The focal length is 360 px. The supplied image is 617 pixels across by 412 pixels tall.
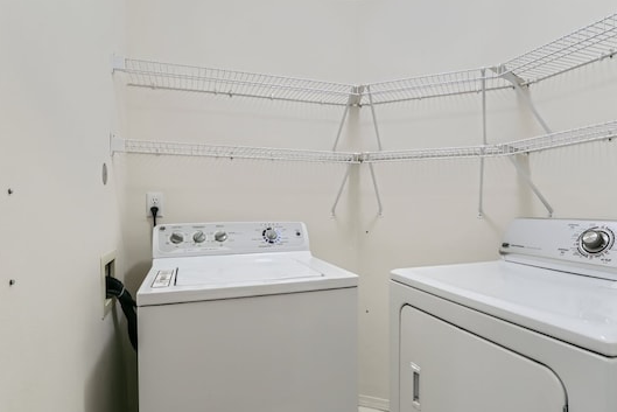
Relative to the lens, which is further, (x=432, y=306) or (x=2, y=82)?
(x=432, y=306)

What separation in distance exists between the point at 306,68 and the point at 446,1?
89 cm

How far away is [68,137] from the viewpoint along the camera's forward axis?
42.3 inches

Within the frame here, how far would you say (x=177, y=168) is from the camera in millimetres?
2054

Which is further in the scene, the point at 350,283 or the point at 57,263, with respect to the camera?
the point at 350,283

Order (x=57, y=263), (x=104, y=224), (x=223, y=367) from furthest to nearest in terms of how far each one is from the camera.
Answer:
(x=104, y=224) > (x=223, y=367) > (x=57, y=263)

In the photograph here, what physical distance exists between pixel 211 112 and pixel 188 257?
0.86m

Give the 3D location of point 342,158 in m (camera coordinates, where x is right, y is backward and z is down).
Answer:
(0.22, -2.30, -0.30)

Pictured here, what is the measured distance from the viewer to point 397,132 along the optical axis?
223cm

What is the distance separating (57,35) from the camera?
3.29 feet

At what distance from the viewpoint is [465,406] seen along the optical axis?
945 millimetres

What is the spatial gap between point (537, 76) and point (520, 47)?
7.7 inches

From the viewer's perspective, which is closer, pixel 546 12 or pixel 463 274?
pixel 463 274

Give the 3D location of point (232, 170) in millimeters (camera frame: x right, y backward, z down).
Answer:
(-439, -2148, -202)

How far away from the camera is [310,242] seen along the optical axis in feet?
7.50

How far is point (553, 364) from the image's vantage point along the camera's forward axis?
0.73m

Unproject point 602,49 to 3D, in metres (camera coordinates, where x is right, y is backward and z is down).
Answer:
(1.25, -1.50, -0.66)

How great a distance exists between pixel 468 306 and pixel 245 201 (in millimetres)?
1481

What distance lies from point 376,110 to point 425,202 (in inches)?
26.5

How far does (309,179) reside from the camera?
7.51 ft

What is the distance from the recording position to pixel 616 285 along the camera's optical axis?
1028 millimetres

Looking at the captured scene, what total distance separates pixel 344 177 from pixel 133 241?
128cm

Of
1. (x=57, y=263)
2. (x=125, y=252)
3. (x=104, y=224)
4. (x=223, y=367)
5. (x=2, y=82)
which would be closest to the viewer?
(x=2, y=82)
